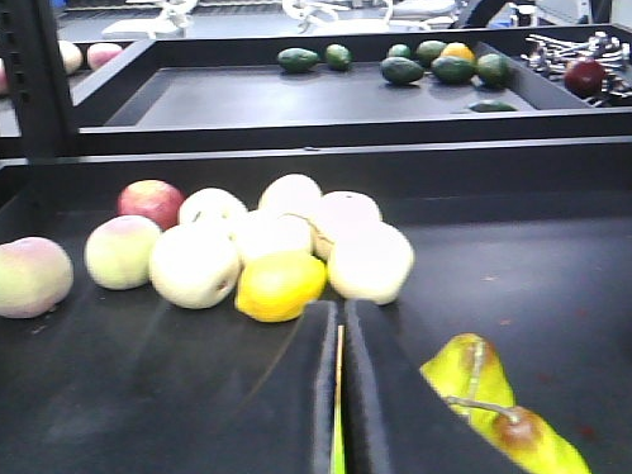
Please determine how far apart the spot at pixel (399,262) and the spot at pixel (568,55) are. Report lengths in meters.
1.076
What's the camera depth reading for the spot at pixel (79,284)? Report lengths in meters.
0.686
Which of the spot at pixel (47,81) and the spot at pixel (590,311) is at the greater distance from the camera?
spot at pixel (47,81)
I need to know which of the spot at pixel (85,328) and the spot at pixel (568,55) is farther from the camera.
spot at pixel (568,55)
